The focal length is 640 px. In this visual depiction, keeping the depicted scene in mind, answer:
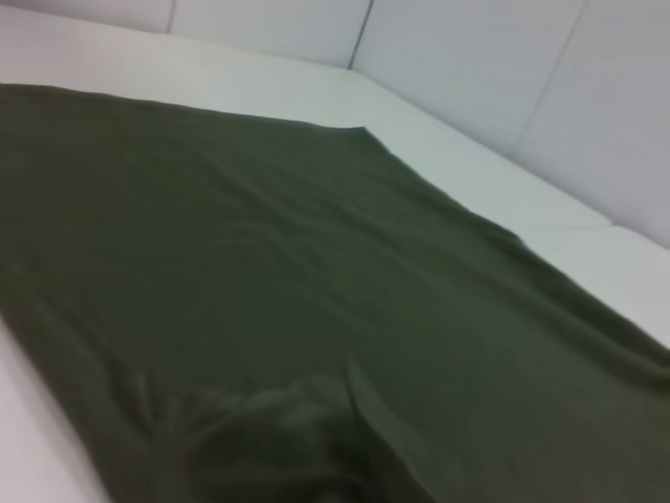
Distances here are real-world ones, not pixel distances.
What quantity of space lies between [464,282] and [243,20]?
0.687 m

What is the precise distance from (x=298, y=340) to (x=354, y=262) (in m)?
0.129

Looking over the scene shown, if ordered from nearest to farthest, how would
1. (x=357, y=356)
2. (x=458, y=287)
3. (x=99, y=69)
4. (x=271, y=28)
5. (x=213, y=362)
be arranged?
(x=213, y=362), (x=357, y=356), (x=458, y=287), (x=99, y=69), (x=271, y=28)

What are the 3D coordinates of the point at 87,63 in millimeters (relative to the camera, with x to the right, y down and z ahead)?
(-262, -210, 702)

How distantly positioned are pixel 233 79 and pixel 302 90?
0.384 feet

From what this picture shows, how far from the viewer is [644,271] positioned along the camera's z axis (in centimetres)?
71.7

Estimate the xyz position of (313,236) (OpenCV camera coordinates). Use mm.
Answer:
(-11, -15, 498)

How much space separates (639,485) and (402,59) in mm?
920

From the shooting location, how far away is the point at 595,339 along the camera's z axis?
19.52 inches

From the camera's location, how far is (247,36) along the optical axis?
1040mm

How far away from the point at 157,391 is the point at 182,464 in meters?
0.045

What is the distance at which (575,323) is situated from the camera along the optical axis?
510 mm

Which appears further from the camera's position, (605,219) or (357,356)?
(605,219)

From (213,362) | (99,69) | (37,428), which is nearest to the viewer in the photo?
(37,428)

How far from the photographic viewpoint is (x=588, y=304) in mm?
540

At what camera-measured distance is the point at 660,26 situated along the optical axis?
83.6cm

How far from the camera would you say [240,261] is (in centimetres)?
42.4

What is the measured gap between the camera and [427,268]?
51.7cm

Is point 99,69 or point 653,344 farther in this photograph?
point 99,69

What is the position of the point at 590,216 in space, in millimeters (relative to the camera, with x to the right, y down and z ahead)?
(351, -53, 860)

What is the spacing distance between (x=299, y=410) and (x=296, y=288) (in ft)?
0.392

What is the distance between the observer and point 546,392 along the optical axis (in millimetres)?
407

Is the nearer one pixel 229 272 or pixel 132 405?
pixel 132 405
